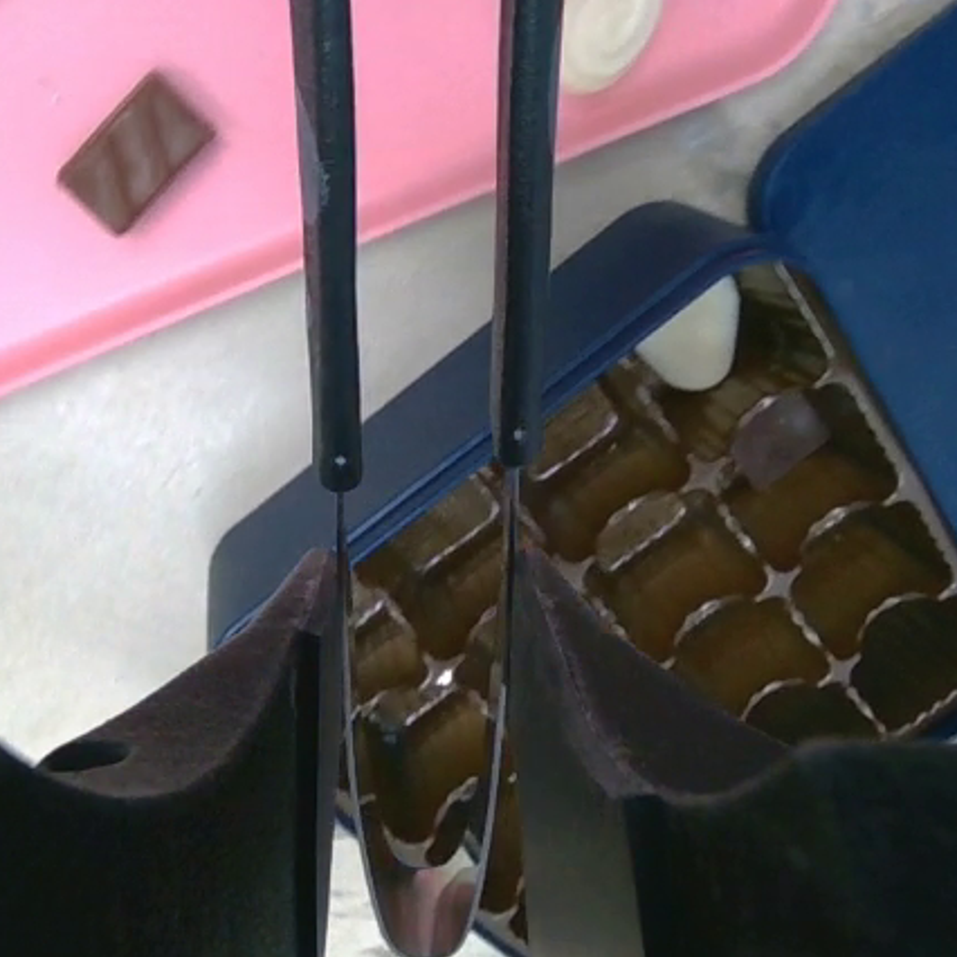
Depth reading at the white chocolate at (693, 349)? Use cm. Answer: It's 26.1 cm away.
